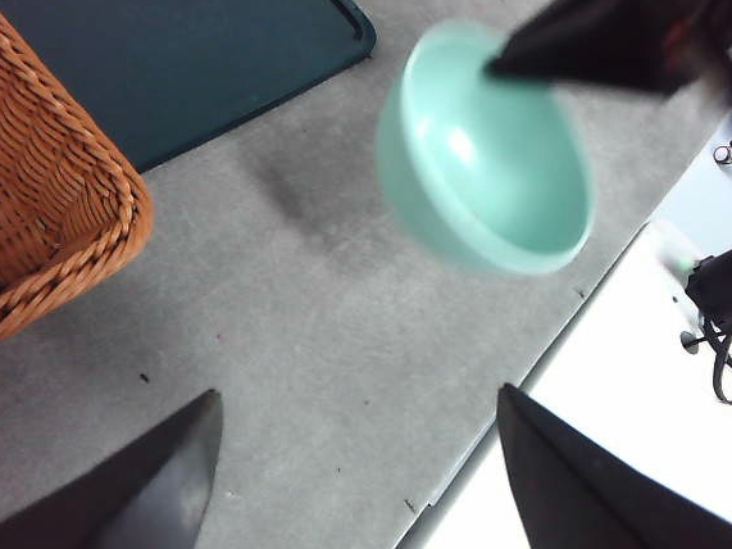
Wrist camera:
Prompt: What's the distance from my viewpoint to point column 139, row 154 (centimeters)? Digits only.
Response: 33.8

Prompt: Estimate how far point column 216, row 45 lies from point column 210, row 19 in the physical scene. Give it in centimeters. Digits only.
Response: 2.3

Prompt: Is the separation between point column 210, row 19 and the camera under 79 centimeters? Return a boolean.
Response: True

